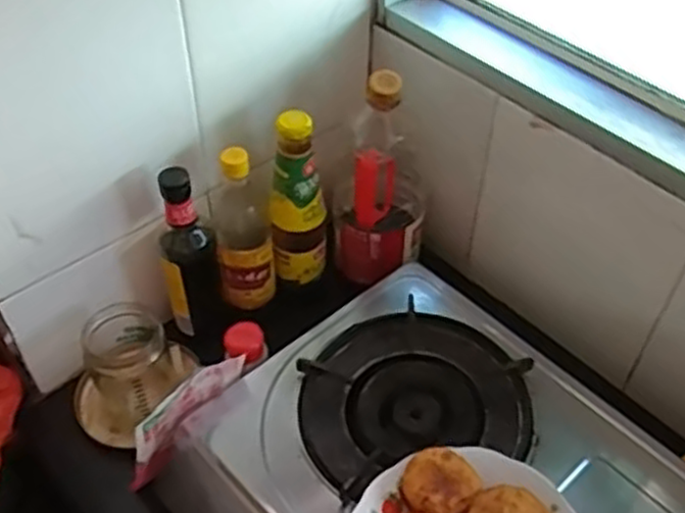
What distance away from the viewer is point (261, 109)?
0.86 metres

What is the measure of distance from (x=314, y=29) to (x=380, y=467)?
1.536 ft

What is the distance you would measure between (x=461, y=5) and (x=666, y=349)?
45.4 cm

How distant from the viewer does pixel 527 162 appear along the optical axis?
2.821 feet

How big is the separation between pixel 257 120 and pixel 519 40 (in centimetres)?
30.5

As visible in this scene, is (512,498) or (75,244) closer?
(512,498)

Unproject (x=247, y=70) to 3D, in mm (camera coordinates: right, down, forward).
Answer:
(-101, -198, 814)

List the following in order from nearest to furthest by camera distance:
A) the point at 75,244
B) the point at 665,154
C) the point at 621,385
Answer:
1. the point at 665,154
2. the point at 75,244
3. the point at 621,385

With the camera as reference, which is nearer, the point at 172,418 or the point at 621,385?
the point at 172,418

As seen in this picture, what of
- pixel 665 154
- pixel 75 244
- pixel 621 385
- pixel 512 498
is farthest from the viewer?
pixel 621 385

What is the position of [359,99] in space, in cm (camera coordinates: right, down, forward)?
(2.1, -18.8, 90.8)

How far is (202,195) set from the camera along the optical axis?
2.797ft

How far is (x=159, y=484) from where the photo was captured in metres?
0.80

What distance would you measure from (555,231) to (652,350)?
0.18m

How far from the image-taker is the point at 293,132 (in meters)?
0.79

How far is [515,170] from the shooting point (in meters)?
0.87

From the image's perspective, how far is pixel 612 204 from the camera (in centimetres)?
87.0

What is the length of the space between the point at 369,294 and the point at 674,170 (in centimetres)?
33.9

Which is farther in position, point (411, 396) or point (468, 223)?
point (468, 223)

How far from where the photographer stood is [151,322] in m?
0.86

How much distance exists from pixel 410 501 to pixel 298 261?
34.8cm

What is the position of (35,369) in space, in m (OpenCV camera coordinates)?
(-0.331, 0.122, 0.835)

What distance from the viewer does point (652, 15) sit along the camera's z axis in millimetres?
938
